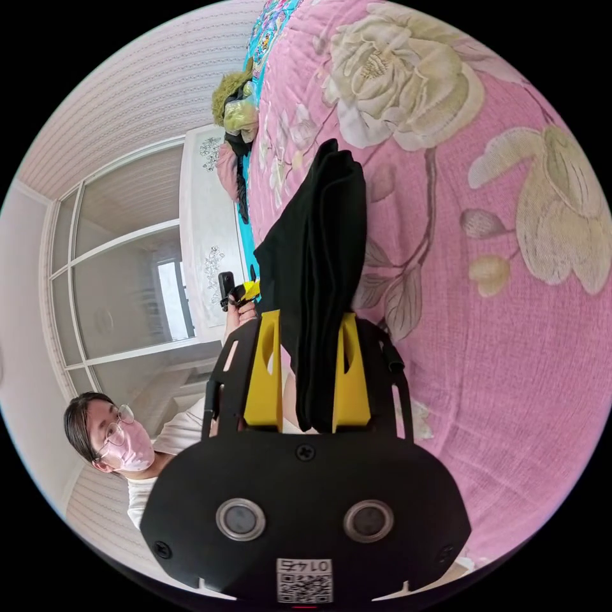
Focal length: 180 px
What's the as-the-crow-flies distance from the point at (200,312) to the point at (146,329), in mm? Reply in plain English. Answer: Around 614 mm, point to point.
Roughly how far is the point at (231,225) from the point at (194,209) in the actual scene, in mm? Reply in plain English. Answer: It's about 349 mm.
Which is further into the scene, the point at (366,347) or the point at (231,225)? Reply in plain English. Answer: The point at (231,225) lies farther out.
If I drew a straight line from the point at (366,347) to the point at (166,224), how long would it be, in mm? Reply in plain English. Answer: Around 1683 mm.
